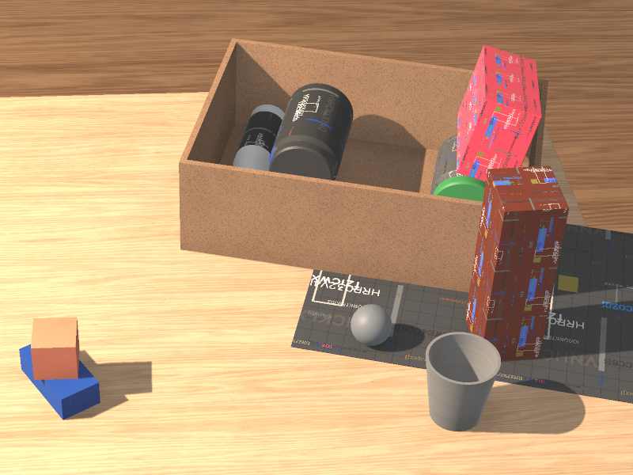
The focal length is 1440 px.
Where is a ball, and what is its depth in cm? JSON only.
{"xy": [371, 324], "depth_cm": 146.7}
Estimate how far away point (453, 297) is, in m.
1.560
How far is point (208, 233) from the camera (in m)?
1.580
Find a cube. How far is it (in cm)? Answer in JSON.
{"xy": [54, 348], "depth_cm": 137.1}
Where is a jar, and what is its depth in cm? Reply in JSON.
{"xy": [312, 133], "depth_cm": 160.1}
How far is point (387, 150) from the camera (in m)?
1.763
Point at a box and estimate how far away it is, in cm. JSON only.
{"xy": [516, 260], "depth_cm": 139.8}
